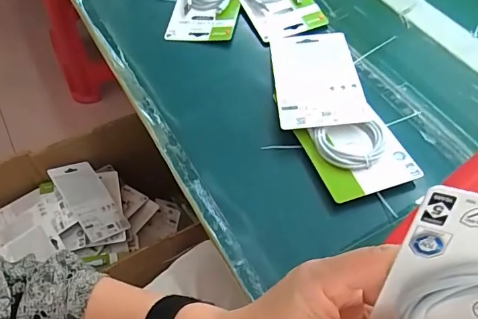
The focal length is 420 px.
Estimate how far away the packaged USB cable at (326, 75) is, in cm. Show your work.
Edges: (312, 34), (324, 127)
Actual span: about 11.9 cm
Span in the image = sqrt((324 - 312)^2 + (127 - 34)^2) = 94 px
Depth = focal length * actual span / span in the image = 420 * 11.9 / 94 = 53.2 cm
